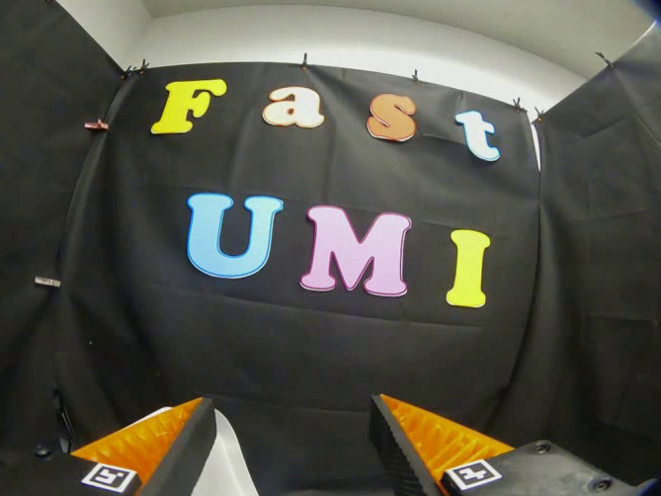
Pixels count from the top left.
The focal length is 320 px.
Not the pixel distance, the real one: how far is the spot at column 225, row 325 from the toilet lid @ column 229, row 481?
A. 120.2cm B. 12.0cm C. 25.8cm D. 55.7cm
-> D
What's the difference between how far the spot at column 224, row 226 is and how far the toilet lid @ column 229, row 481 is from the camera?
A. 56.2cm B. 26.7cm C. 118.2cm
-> A
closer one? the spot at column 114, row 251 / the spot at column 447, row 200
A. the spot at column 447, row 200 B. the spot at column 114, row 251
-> B
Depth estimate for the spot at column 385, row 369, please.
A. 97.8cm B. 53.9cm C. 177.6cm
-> A
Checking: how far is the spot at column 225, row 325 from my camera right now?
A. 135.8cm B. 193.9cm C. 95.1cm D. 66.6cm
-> C
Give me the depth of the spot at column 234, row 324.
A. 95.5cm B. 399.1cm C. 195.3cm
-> A
